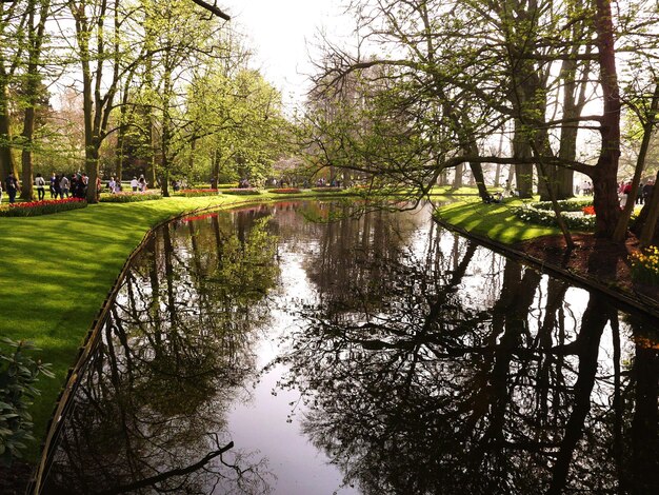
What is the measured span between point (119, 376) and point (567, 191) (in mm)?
30930

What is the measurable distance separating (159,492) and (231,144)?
37987 millimetres

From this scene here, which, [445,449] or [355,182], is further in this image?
[355,182]

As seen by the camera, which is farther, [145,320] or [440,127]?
[440,127]

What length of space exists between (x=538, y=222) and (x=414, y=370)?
52.4 ft

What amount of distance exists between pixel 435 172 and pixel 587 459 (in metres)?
8.77

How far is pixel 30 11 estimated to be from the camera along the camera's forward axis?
611 inches

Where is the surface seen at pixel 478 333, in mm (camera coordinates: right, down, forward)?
(3221, 1855, 9727)

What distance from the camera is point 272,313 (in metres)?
10.8

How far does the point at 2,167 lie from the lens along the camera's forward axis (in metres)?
26.2

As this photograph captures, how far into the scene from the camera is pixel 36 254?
1215 centimetres

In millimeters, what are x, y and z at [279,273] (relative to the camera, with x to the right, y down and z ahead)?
(-1655, 853, 14883)

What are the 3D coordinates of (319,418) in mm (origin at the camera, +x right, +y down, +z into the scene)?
(-143, 2441, 6418)

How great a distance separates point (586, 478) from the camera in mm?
5148

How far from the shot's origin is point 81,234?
16094mm

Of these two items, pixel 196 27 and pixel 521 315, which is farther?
pixel 196 27

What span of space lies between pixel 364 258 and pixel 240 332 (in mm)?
9407

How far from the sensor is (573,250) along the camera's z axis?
51.8 feet

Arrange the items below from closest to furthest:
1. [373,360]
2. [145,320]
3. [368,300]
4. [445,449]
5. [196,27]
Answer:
[445,449]
[373,360]
[145,320]
[368,300]
[196,27]

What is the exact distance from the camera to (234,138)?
33375 millimetres

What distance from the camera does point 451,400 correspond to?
689 centimetres

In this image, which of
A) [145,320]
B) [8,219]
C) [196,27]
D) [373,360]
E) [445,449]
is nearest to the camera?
[445,449]

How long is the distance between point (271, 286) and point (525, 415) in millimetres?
8079
